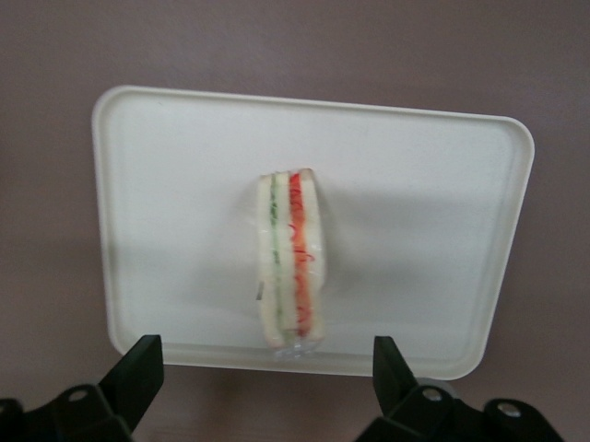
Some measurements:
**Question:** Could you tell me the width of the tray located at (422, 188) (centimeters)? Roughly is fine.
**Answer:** 27 cm

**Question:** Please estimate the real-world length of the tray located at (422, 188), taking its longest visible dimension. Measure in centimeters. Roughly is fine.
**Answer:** 39 cm

